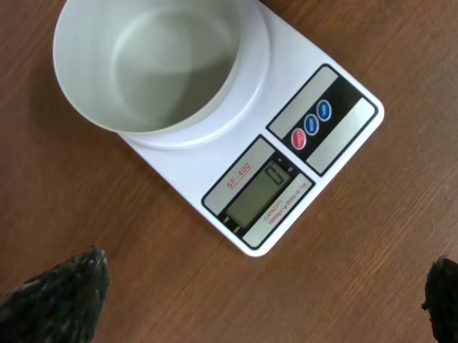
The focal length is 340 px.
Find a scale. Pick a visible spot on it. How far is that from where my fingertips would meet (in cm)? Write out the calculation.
Where the fingertips would meet: pixel (269, 275), depth ≈ 9.5 cm
Scale: pixel (249, 164), depth ≈ 25.5 cm
Ahead = object depth − fingertip depth = 25.5 − 9.5 = 16.0 cm
Right of the fingertips ≈ -1.6 cm
Down from the fingertips ≈ -2.6 cm
Distance = √(ahead² + right² + down²) = √(16.0² + (-1.6)² + (-2.6)²) = 16.3 cm
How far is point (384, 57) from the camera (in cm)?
27.9
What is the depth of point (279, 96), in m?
0.259
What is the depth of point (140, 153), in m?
0.261
